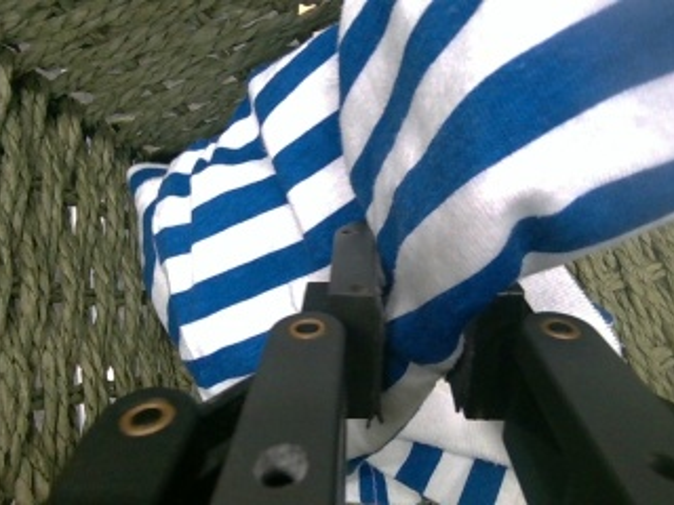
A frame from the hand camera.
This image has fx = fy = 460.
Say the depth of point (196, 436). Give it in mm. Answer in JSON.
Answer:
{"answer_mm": 60}
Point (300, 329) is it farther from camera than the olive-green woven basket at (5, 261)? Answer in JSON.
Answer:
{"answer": false}
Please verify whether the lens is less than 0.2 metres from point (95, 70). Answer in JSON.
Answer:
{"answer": true}
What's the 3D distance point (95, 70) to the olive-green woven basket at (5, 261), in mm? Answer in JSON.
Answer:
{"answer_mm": 58}
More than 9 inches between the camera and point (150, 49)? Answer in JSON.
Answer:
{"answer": false}
